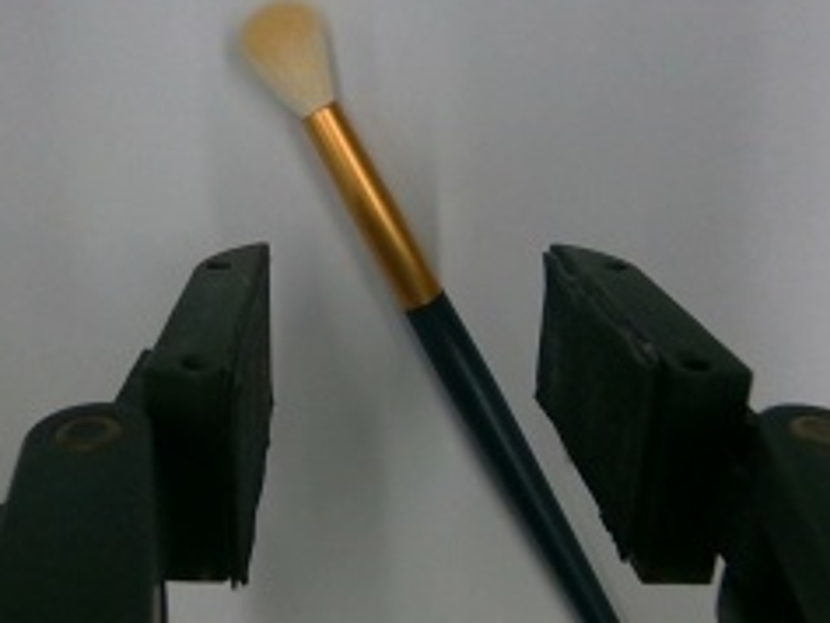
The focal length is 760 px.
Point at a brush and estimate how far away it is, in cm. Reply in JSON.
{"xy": [285, 36], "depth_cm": 11.3}
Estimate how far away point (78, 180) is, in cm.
11.9
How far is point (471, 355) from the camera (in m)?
0.125
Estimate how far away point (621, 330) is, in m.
0.072
